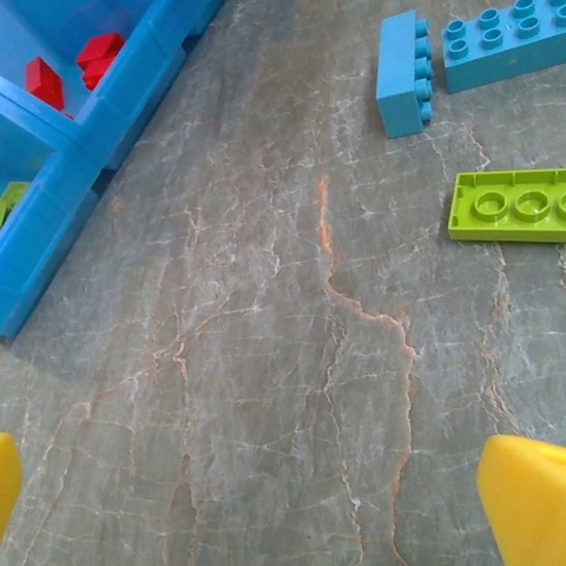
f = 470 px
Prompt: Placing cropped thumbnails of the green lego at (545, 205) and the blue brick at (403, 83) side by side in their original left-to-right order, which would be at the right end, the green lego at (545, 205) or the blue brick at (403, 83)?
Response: The green lego.

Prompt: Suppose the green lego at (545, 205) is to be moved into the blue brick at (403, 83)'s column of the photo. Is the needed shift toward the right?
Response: No.

